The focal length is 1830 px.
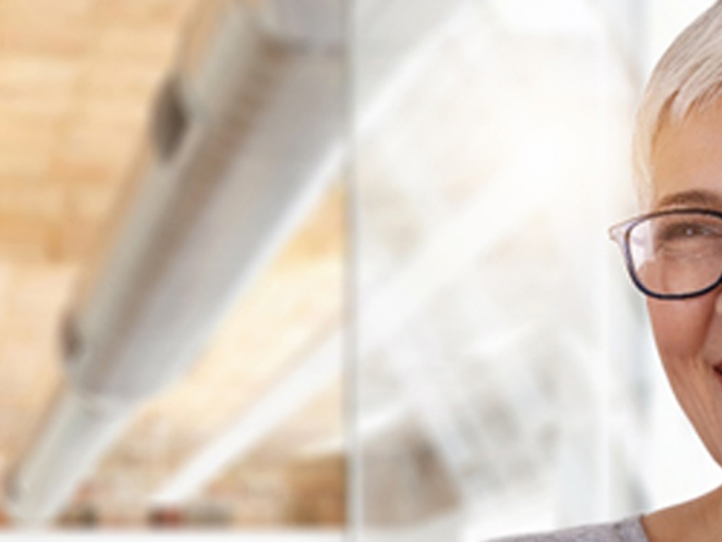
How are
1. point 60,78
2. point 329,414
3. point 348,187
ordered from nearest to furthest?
point 348,187
point 60,78
point 329,414

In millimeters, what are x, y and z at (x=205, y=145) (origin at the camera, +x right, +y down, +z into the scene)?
(-252, -205, 3029)

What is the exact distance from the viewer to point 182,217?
3348 mm

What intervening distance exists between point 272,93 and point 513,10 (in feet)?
3.41

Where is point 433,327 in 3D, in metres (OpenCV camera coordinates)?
(0.07, 0.05, 1.75)

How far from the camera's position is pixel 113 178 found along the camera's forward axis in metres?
6.36

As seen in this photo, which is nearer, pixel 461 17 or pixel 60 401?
pixel 461 17

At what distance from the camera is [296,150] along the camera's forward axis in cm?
296

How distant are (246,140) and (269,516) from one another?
987 cm

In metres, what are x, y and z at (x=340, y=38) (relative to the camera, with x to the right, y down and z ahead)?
(-0.03, -0.34, 2.66)

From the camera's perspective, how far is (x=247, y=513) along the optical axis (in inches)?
489

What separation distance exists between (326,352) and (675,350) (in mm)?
7548

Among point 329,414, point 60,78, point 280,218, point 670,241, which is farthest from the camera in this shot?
point 329,414

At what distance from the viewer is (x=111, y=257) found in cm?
402

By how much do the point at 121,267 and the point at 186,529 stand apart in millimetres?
7850

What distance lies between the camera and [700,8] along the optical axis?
1.10 m

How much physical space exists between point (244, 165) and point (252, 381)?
722 centimetres

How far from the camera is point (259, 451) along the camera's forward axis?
12.1 m

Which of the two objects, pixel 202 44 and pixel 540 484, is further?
pixel 202 44

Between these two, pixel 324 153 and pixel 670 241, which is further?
pixel 324 153

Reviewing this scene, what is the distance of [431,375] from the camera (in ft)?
5.71

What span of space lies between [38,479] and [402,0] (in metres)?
7.29

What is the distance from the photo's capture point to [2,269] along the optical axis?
781 cm
